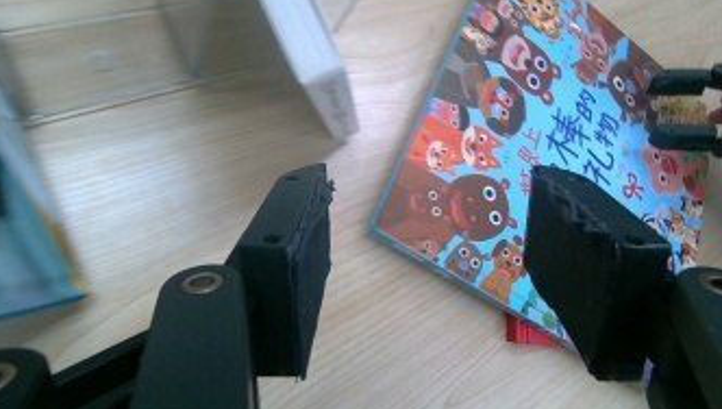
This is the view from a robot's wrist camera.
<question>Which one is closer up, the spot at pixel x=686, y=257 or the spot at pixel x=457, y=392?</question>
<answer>the spot at pixel x=457, y=392</answer>
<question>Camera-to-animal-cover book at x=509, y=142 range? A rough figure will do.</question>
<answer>31 centimetres</answer>
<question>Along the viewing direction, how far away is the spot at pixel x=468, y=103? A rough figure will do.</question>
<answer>30 centimetres</answer>
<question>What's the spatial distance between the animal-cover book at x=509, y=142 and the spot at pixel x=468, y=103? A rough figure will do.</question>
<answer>4 centimetres</answer>
